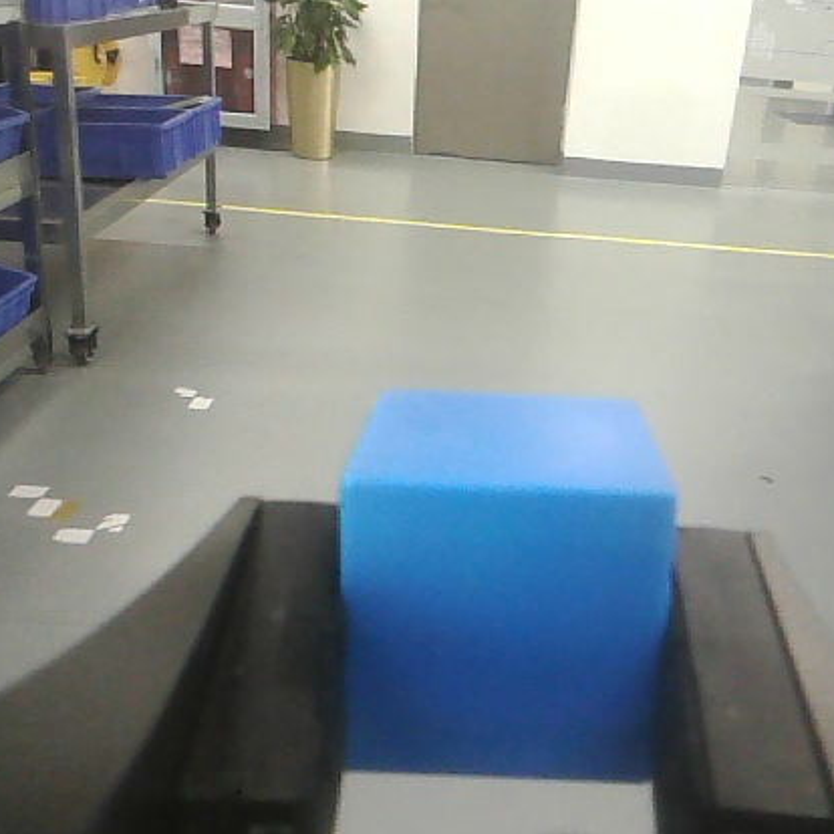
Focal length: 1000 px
Question: Set the gripper width for the blue block at (x=508, y=522): how wide is it?
Answer: 0.032 m.

Question: How far into the scene is the blue block at (x=508, y=522), counting from the camera?
Answer: 0.094 m.

